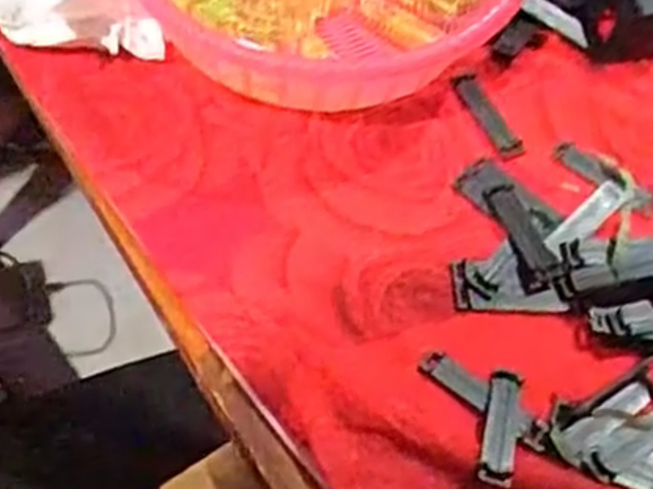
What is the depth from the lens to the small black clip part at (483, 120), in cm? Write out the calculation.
Opposite edges: (458, 76), (514, 155)
Physical span across the view: about 4.0 cm
Span in pixels = sqrt((514 - 458)^2 + (155 - 76)^2) = 97 px
Focal length: about 950 px
Depth = focal length * physical span / span in pixels = 950 * 4.0 / 97 = 39.2 cm
